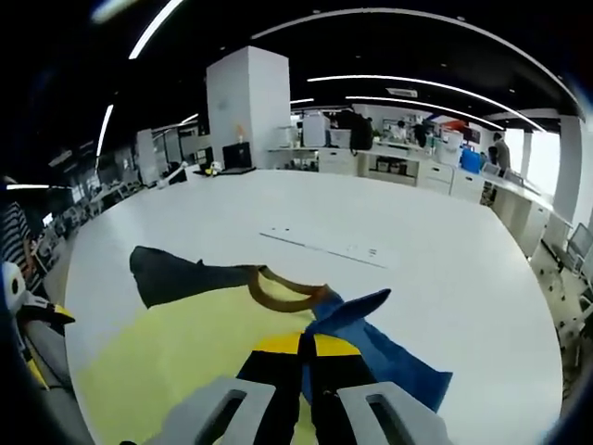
* **the spot at [259, 79] observed depth:** 2.16 m
* **the spot at [210, 359] depth (from camera):** 0.18 m
* **viewer distance to the spot at [282, 184]:** 0.78 m
* **distant one of the spot at [444, 108], the spot at [251, 164]:** The spot at [444, 108]
* **depth to the spot at [433, 129]:** 3.90 m
* **the spot at [226, 107] depth estimate:** 2.40 m
